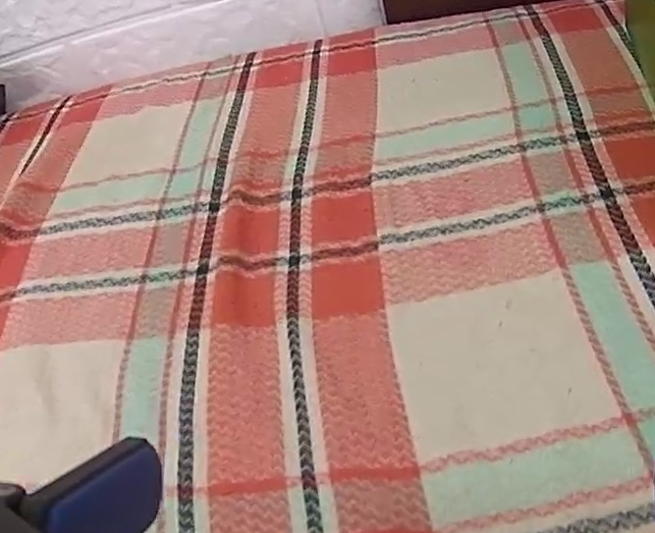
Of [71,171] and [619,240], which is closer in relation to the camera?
[619,240]

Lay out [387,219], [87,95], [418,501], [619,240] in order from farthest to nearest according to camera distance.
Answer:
1. [87,95]
2. [387,219]
3. [619,240]
4. [418,501]

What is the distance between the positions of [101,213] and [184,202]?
0.168 feet

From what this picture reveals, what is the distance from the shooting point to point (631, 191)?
0.329m

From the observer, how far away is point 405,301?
31.6 cm

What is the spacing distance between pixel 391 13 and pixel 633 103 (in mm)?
205

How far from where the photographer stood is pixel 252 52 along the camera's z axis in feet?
1.729

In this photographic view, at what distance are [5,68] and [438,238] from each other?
40.2 centimetres

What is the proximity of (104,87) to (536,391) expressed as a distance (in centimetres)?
41.0

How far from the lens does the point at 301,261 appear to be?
1.148 ft

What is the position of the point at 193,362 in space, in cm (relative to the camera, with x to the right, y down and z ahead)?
(-5.7, 4.0, 31.8)

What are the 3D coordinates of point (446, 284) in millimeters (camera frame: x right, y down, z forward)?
(50, 8, 317)

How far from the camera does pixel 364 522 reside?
24.8cm

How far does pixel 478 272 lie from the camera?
1.041ft

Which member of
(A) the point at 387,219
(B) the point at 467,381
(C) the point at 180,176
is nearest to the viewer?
(B) the point at 467,381

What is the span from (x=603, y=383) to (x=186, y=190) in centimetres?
24.7

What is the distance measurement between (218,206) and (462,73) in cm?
16.8

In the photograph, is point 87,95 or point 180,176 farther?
point 87,95

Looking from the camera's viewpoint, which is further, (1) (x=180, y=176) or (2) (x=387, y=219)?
(1) (x=180, y=176)

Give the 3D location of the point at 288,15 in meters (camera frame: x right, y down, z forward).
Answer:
(-0.030, -0.182, 0.533)

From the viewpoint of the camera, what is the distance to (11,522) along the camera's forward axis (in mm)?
84

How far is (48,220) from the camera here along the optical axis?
419 millimetres

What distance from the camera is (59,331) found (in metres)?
0.349
